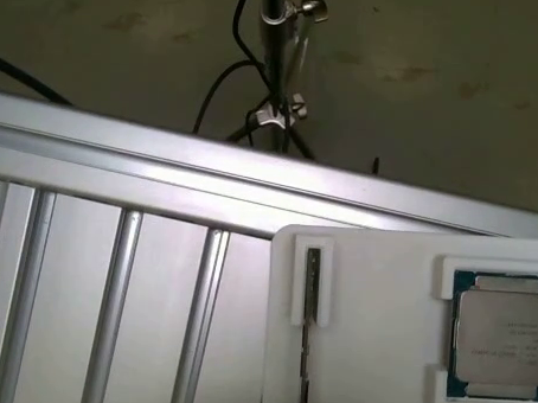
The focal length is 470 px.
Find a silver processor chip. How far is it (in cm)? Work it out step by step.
Pixel: (508, 330)
Edges: (504, 385), (510, 292)
Size in the image = √((510 - 504)² + (385 - 292)²) = 93 px
Physical size ≈ 3.8 cm
Depth = focal length · physical size / size in the image = 470 · 3.8 / 93 = 19.2 cm
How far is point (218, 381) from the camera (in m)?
0.208
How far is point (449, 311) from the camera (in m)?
0.199
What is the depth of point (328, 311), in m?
0.195
